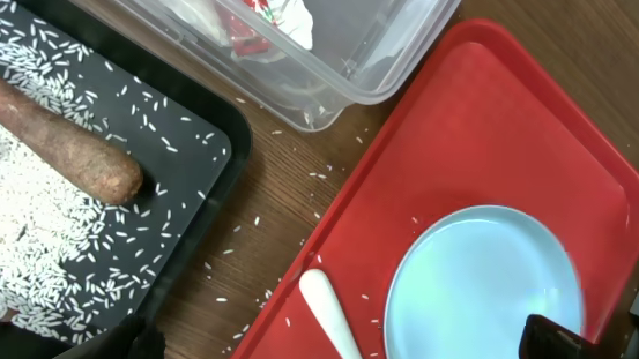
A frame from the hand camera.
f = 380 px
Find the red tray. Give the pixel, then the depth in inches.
x=357, y=239, 12 in
